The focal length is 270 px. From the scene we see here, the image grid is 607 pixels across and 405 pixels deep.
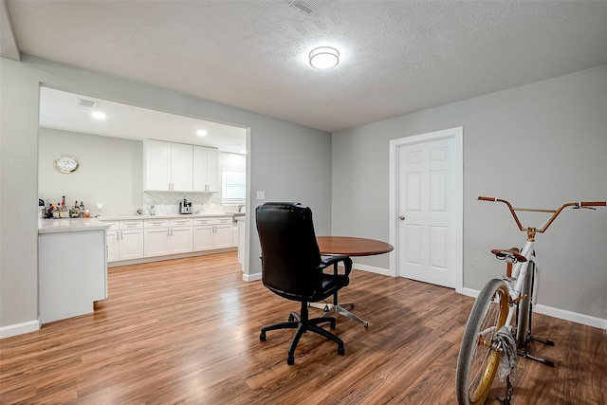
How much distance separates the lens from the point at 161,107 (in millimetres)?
3086

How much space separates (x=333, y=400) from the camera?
1531 mm

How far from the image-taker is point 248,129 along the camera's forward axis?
3.91 meters

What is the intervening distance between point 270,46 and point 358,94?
137 cm

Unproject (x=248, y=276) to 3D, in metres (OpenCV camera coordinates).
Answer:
(-0.78, 1.06, 3.85)

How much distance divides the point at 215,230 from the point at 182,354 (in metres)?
3.96

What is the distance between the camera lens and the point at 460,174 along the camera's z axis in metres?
3.39

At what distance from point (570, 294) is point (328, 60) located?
320 cm

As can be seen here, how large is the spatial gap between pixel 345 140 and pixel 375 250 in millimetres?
2922

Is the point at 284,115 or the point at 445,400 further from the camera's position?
the point at 284,115

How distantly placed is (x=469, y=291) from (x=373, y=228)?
1.56 m

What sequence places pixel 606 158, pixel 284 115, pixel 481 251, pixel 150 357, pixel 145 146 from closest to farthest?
pixel 150 357
pixel 606 158
pixel 481 251
pixel 284 115
pixel 145 146

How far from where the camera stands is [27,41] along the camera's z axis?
216cm

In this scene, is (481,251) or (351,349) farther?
(481,251)

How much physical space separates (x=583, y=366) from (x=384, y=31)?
9.05 feet

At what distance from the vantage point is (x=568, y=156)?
265 centimetres

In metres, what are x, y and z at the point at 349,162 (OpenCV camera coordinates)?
(0.82, -0.71, 4.78)

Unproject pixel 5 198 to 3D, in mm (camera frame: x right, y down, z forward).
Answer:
(-2477, -31, 2238)

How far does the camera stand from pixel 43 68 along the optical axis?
2420 mm

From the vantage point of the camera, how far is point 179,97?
127 inches

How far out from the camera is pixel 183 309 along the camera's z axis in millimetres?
2848

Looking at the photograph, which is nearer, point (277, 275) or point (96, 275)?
point (277, 275)

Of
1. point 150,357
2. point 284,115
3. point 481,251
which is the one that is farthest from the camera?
point 284,115
